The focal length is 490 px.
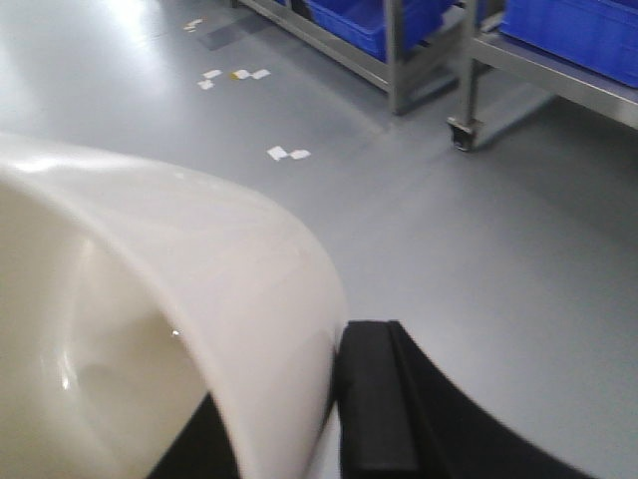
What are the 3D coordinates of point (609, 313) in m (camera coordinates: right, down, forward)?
(0.655, 0.206, 1.119)

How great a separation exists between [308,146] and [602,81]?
0.885 m

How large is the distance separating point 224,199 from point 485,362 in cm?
106.5

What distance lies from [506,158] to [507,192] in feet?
0.474

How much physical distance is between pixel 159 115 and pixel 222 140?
34.9cm

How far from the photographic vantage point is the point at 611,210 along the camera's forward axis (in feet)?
4.317

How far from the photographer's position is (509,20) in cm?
126.9

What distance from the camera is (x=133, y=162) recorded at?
13.9 centimetres

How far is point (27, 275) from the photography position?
0.182 m

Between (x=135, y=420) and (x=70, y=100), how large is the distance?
2270mm

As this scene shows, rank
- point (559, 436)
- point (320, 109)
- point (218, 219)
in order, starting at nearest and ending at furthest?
1. point (218, 219)
2. point (559, 436)
3. point (320, 109)

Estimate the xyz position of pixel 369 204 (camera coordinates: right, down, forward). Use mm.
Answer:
(150, -55, 1459)

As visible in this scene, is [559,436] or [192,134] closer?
[559,436]

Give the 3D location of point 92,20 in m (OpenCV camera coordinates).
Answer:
(-1.220, -1.091, 2.675)

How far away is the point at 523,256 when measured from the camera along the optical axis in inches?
49.39

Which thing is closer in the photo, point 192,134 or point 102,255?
point 102,255

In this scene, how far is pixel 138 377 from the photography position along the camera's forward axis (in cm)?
19.3

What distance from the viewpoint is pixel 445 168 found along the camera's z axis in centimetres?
151.7

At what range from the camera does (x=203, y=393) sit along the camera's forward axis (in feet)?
0.622

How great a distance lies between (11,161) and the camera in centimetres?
11.4

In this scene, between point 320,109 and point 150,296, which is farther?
point 320,109

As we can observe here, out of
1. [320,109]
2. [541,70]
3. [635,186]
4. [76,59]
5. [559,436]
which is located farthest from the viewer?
[76,59]

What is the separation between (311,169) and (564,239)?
0.765m
